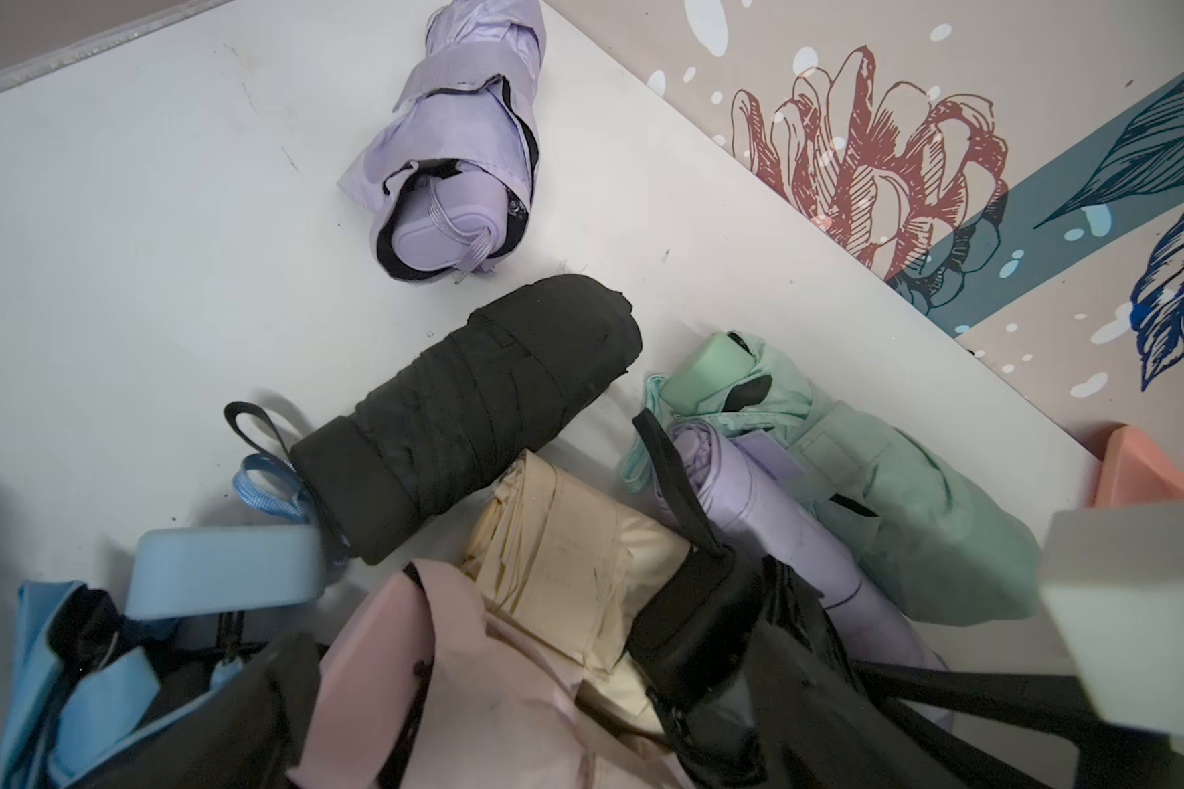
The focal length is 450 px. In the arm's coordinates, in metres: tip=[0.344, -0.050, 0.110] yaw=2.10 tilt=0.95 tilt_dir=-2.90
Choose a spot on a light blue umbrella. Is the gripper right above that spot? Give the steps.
Light blue umbrella: at (94, 681)
Going straight down, the gripper lands at: (484, 638)
Error right in the picture ~ -0.094 m
Error up in the picture ~ -0.008 m
Picture right, in the arm's axes = (cos(yaw), sin(yaw)) = (cos(2.10), sin(2.10)) = (-0.505, 0.863)
Picture up, in the arm's axes = (-sin(yaw), cos(yaw)) = (-0.863, -0.505)
Move = error right * picture right + error up * picture up = -0.094 * (-0.505, 0.863) + (-0.008) * (-0.863, -0.505) = (0.054, -0.077) m
Goal = tip + move = (0.344, -0.050) + (0.054, -0.077) = (0.398, -0.127) m
Length of the move = sqrt(0.054**2 + (-0.077)**2) = 0.094 m
Lined up (within 0.02 m)? 0.094 >= 0.02, so no
